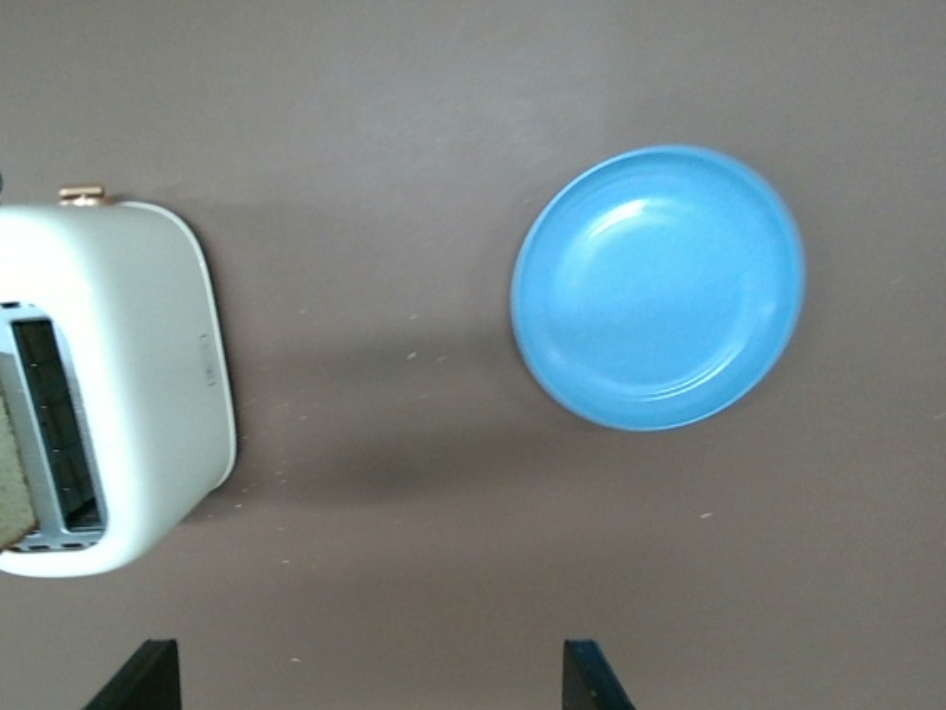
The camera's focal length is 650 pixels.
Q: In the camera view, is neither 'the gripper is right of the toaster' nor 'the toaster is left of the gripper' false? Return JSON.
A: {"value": "yes"}
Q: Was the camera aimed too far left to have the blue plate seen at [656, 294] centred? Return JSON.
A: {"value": "yes"}
